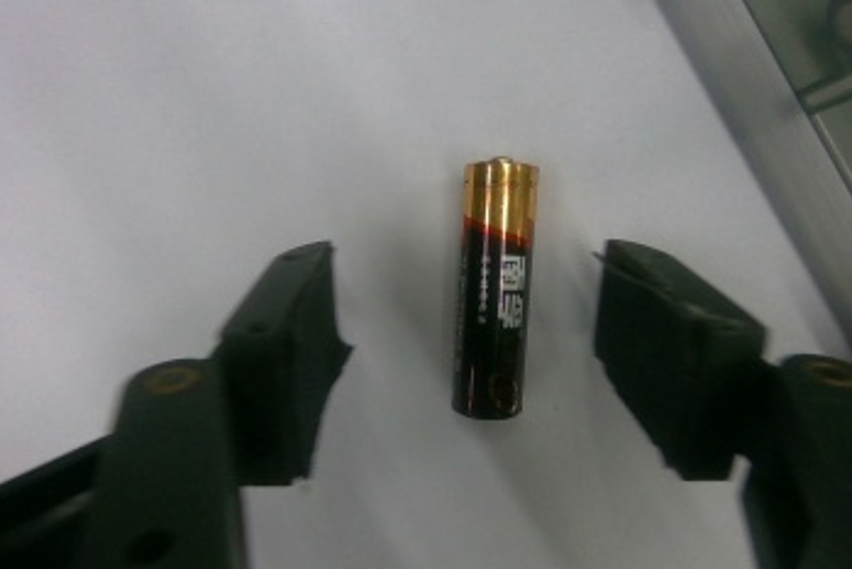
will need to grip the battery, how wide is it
Approx. 1.3 centimeters
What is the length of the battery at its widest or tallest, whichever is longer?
Approx. 5.0 centimeters
